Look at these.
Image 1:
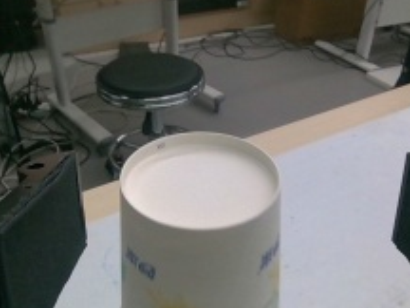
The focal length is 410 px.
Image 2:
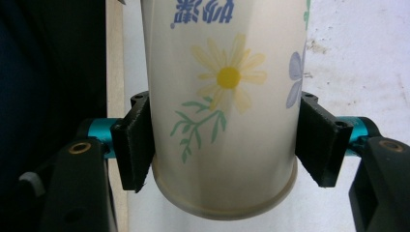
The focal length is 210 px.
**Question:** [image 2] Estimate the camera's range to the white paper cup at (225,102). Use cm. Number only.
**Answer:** 6.8

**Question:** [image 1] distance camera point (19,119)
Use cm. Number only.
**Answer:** 181.9

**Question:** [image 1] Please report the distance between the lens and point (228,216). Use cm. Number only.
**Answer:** 12.3

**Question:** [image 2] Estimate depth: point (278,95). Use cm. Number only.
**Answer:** 7.2

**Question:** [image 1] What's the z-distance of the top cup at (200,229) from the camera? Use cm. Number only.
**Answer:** 11.8

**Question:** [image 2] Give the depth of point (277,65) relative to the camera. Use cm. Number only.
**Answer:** 6.8

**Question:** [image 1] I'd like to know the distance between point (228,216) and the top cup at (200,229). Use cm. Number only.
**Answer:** 1.0

